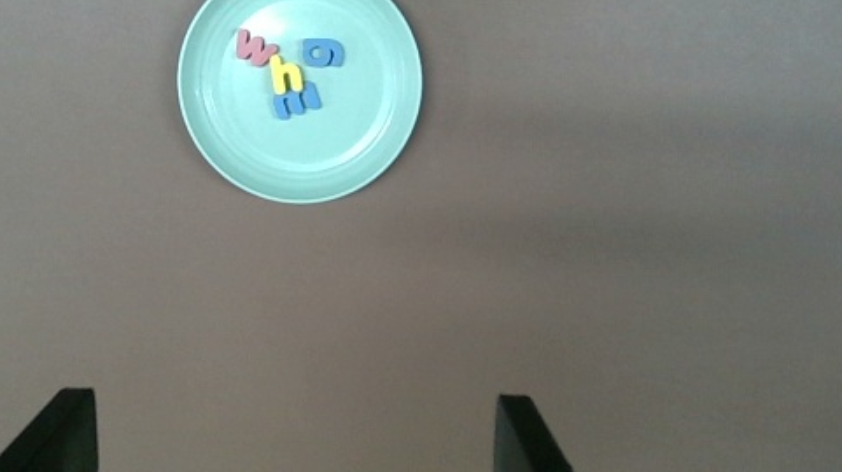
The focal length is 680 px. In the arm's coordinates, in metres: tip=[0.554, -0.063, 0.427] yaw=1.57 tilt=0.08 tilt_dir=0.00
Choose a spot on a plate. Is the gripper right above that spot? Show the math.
Plate: pixel (301, 77)
Going straight down, the gripper lands at: (327, 160)
Offset right in the picture ≈ -0.020 m
Offset up in the picture ≈ 0.071 m
Picture right, in the arm's axes = (cos(yaw), sin(yaw)) = (cos(1.57), sin(1.57)) = (0.001, 1.000)
Picture up, in the arm's axes = (-sin(yaw), cos(yaw)) = (-1.000, 0.001)
Move = offset right * picture right + offset up * picture up = -0.020 * (0.001, 1.000) + 0.071 * (-1.000, 0.001) = (-0.071, -0.020) m
Target = tip + move = (0.554, -0.063) + (-0.071, -0.020) = (0.483, -0.083) m
Distance to move = sqrt((-0.071)^2 + (-0.020)^2) = 0.074 m
Lined up (within 0.02 m)? 0.074 >= 0.02, so no
